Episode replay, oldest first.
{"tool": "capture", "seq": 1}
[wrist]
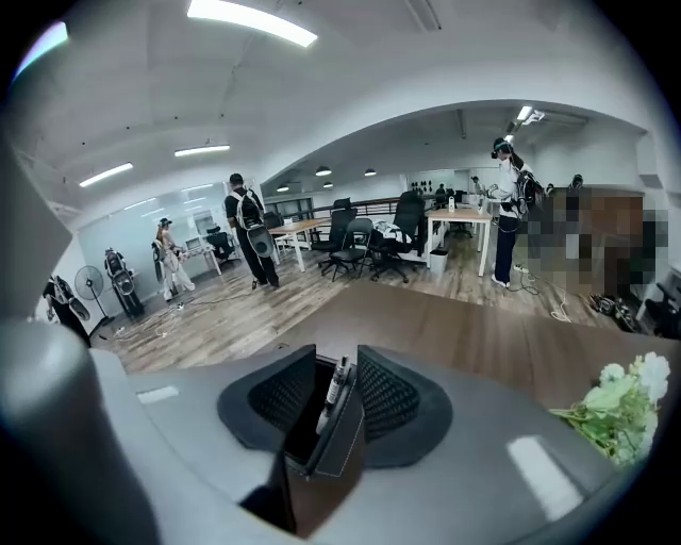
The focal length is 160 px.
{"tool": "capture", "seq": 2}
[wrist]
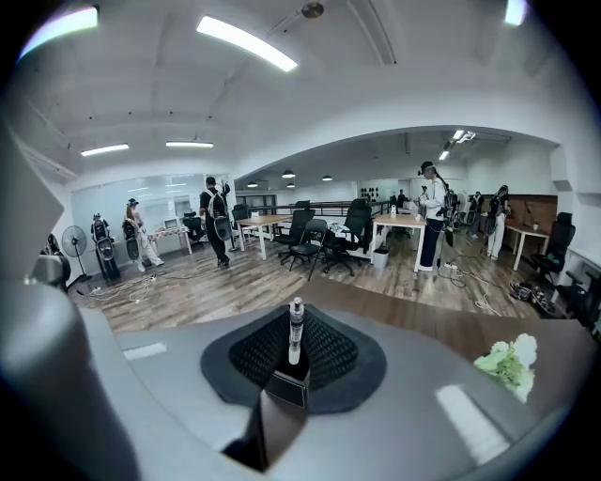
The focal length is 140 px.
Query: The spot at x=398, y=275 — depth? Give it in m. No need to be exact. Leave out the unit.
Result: 1.8
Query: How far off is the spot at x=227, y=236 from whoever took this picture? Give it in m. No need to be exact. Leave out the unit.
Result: 2.3
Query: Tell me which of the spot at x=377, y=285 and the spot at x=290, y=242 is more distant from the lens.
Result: spot at x=290, y=242
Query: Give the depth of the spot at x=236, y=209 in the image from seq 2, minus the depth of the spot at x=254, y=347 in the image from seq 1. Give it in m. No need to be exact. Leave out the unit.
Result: 3.3
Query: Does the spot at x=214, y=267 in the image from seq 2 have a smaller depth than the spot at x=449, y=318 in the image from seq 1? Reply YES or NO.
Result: NO
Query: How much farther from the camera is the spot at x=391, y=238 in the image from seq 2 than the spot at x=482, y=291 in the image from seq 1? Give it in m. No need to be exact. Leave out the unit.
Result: 2.1
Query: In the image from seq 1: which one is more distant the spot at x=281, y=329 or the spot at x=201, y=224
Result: spot at x=201, y=224
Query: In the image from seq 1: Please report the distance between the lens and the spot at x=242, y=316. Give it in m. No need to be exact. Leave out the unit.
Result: 1.7
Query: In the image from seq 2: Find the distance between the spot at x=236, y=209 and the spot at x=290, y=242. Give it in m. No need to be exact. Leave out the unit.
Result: 3.1
